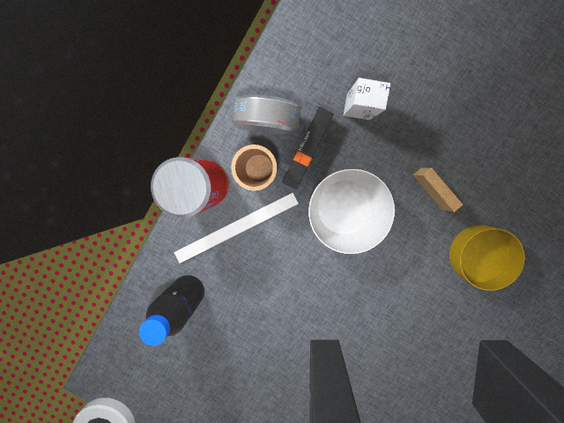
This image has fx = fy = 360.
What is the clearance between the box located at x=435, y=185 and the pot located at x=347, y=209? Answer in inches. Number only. 2.0
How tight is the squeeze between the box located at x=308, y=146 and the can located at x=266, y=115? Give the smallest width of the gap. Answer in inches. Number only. 0.4
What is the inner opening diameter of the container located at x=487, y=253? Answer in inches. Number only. 3.2
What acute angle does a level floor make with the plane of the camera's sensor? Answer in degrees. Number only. 7
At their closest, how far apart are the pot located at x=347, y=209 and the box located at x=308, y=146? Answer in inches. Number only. 0.9
